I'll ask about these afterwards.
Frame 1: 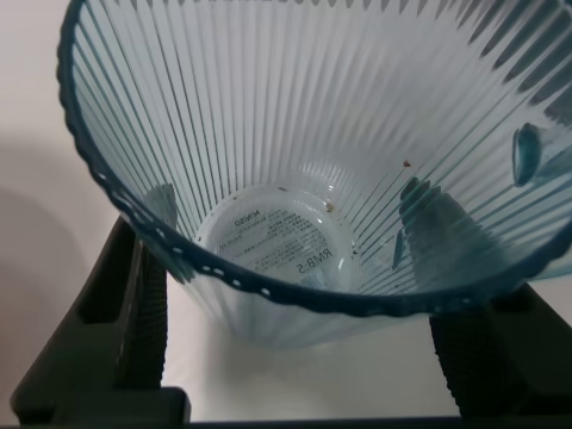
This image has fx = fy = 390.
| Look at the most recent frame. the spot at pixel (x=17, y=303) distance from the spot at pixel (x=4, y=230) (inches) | 1.6 |
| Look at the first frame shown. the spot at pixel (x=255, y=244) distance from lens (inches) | 6.4 |
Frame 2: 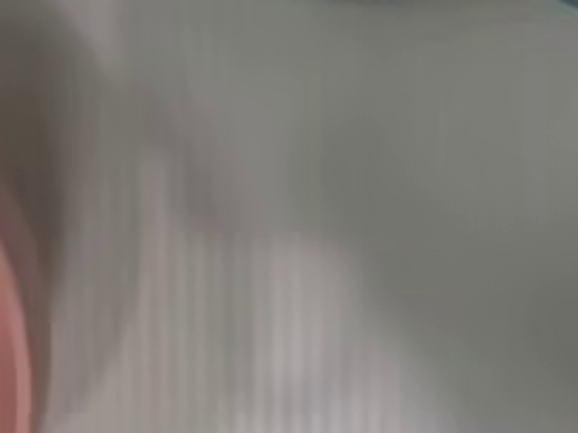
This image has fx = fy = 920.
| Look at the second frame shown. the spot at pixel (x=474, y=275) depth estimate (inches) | 9.1 |
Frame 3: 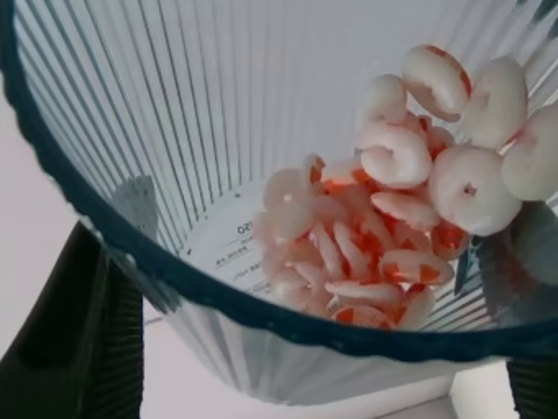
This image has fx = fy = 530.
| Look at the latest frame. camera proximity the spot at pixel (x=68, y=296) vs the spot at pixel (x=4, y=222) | spot at pixel (x=68, y=296) |
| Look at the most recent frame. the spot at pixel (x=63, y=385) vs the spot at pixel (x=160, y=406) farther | spot at pixel (x=160, y=406) |
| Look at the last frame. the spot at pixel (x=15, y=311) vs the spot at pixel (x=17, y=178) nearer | spot at pixel (x=17, y=178) |
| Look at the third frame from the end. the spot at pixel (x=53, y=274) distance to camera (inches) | 6.5 |
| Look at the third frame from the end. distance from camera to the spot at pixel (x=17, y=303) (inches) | 6.2 |
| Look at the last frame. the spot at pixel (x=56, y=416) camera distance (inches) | 2.7 |
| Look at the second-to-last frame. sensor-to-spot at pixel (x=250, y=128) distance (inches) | 9.1 |
